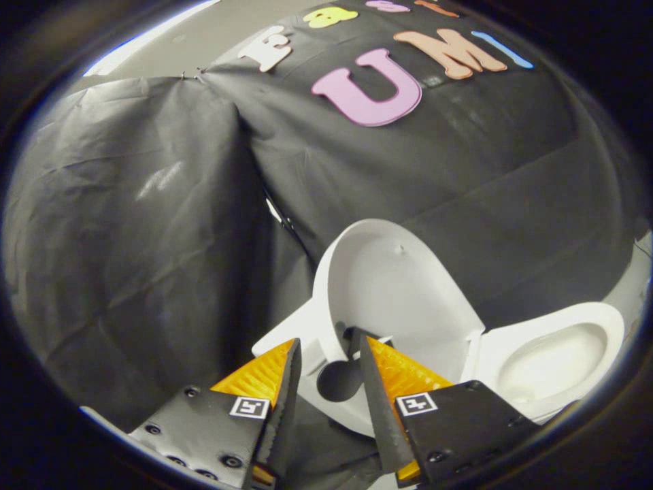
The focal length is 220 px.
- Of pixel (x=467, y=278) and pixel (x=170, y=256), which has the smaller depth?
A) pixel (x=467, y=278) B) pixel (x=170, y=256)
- B
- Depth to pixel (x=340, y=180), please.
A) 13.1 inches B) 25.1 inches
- B
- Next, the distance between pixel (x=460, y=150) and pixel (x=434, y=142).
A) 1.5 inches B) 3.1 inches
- B
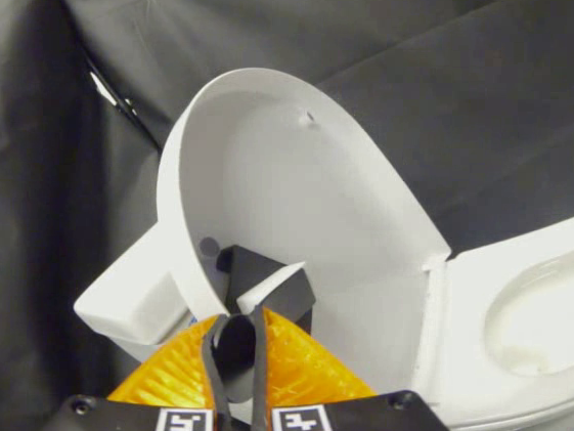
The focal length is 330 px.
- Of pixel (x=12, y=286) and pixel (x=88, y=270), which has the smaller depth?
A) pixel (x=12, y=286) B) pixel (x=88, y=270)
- A
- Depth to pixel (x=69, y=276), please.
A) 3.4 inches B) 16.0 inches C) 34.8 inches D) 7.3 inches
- B
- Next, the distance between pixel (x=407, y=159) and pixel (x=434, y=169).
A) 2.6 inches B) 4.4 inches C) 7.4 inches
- A
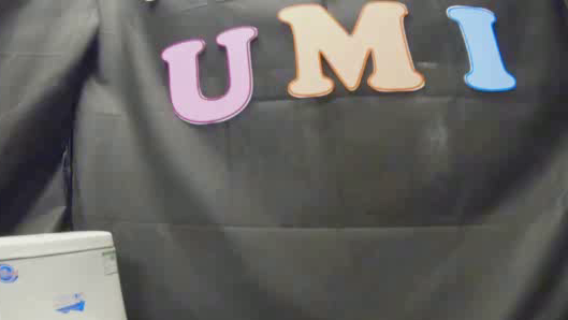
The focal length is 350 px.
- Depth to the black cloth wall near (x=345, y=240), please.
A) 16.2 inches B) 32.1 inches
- B
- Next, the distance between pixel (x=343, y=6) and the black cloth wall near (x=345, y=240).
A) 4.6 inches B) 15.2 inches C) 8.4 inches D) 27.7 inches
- D
